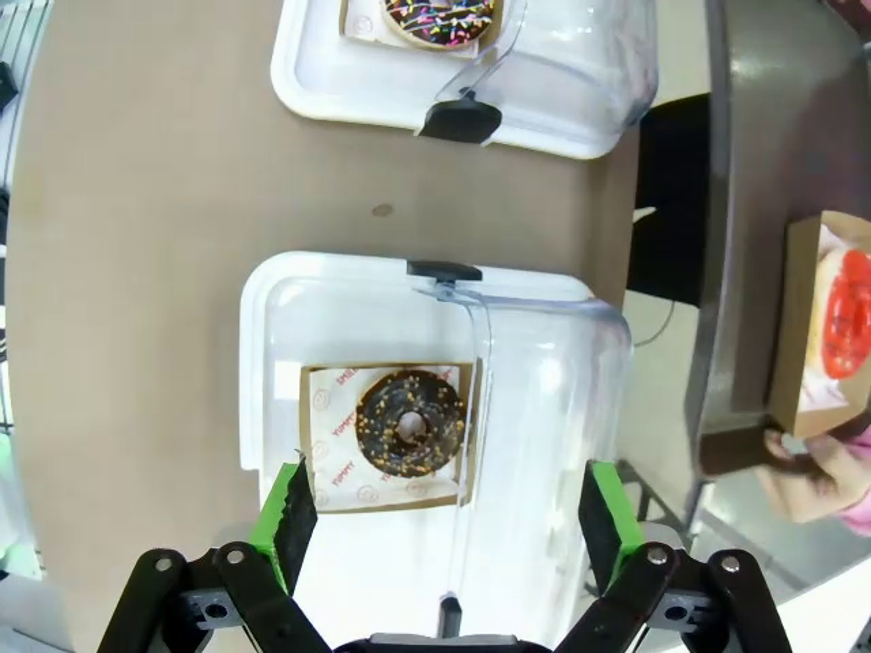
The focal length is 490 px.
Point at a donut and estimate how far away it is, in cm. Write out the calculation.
Pixel: (410, 425)
Edge pixels: (355, 423), (464, 423)
Apparent size = 464 - 355 = 109 px
True size ≈ 9.0 cm
Depth = focal length × true size / apparent size = 490 × 9.0 / 109 = 40.5 cm
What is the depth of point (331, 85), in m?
0.354
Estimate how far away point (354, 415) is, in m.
0.409
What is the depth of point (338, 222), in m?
0.390
